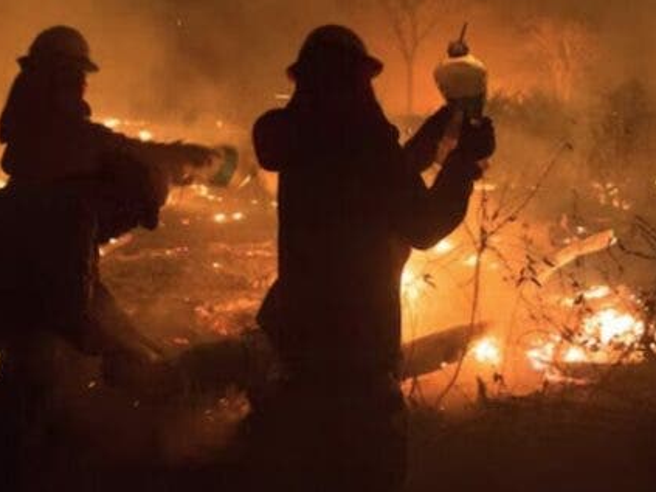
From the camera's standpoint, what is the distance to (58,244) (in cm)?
367

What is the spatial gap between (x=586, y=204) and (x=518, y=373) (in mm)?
5370

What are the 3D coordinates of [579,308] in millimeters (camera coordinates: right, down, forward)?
(1644, 409, 7007)

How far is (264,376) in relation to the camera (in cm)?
396

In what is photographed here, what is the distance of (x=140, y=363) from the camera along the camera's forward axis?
12.8ft

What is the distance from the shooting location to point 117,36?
61.1ft

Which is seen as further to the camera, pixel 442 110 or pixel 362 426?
pixel 442 110

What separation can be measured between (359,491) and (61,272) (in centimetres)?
126

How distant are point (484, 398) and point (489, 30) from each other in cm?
1513

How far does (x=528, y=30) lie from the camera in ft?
62.4

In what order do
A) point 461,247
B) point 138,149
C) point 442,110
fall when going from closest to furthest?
1. point 442,110
2. point 138,149
3. point 461,247

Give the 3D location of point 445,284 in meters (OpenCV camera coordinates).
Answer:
(0.85, 0.29, 7.77)

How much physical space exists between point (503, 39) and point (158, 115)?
623cm

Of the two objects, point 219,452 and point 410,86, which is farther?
point 410,86

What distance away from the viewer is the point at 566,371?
231 inches

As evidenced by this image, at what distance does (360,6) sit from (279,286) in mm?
16863

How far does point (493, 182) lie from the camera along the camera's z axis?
1166 centimetres

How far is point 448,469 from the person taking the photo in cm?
438

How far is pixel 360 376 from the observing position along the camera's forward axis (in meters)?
3.37

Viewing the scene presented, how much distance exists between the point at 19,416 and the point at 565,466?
7.18 ft

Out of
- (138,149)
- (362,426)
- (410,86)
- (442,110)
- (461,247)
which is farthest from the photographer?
(410,86)

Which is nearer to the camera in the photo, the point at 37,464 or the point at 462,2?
the point at 37,464

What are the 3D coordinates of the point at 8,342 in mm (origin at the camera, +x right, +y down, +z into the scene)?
(-1123, 339, 3751)
